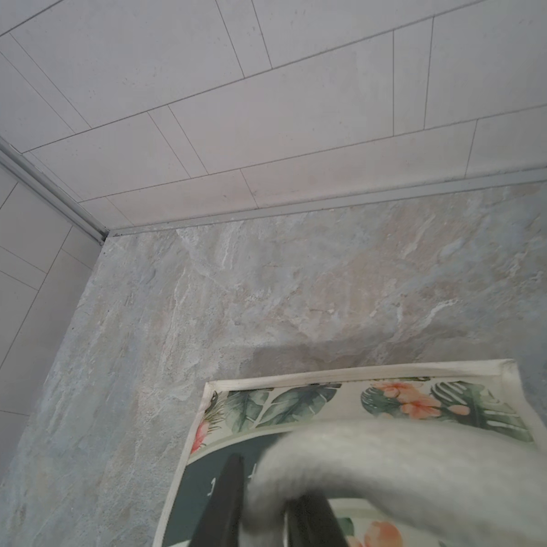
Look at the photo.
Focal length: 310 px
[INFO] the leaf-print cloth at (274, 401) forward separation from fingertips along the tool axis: 158 millimetres
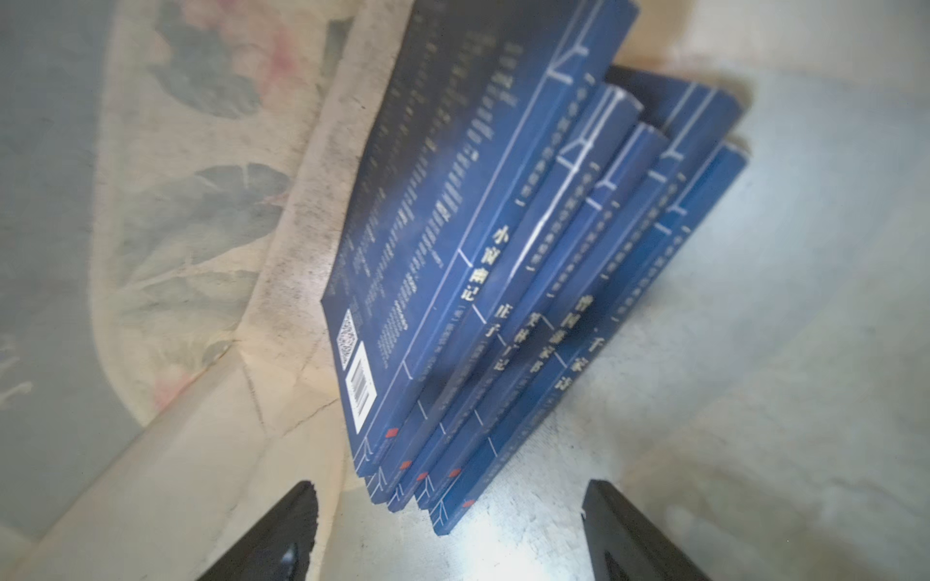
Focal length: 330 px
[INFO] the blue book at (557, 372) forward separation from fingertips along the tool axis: 40 millimetres
